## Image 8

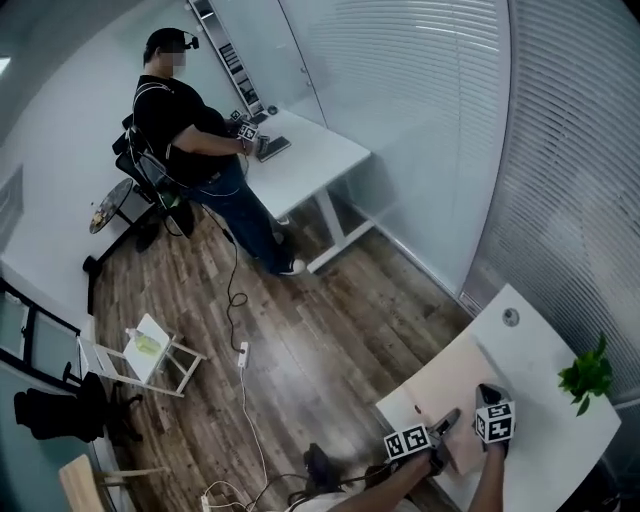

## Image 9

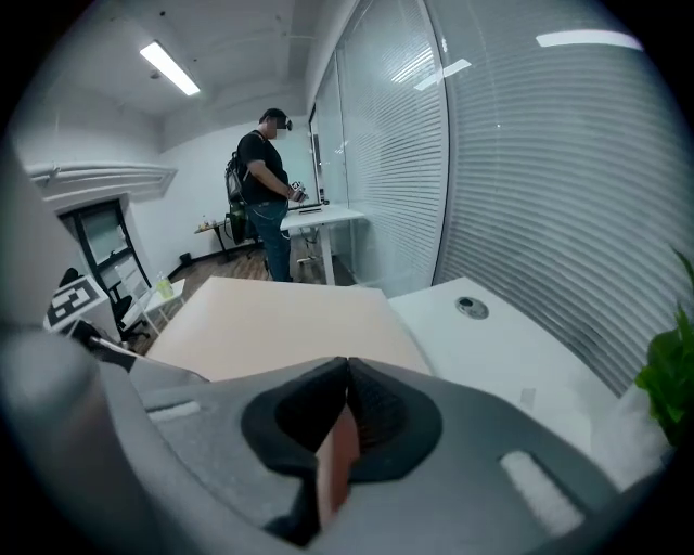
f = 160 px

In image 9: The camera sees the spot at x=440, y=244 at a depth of 563 millimetres.
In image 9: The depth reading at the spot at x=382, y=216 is 953 millimetres.
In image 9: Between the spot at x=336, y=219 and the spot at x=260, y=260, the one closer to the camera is the spot at x=336, y=219.
